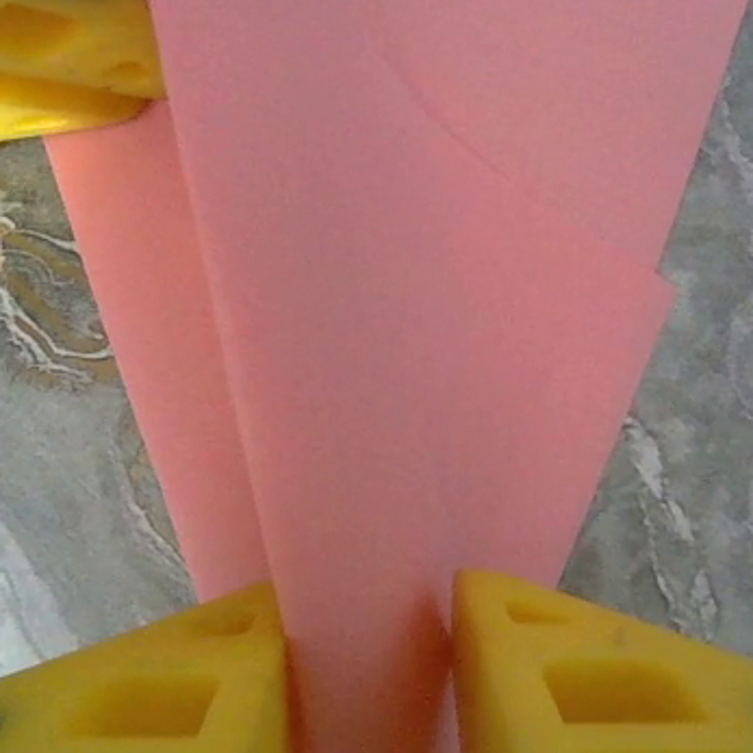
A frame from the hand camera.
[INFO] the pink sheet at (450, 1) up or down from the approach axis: Up.
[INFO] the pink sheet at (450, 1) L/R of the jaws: Right.
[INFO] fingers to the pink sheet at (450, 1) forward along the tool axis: 64 mm.
